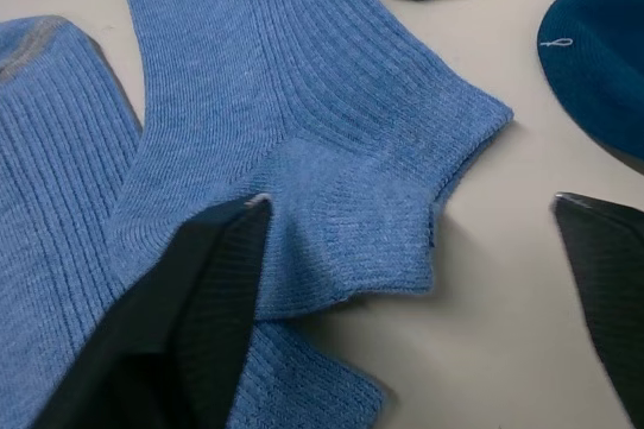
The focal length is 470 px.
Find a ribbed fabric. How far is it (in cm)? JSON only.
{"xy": [290, 90], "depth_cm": 13.9}
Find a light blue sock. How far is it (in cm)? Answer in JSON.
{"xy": [65, 122], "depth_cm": 14.6}
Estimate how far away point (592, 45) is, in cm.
12.3
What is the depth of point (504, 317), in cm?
10.3
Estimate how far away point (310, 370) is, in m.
0.101
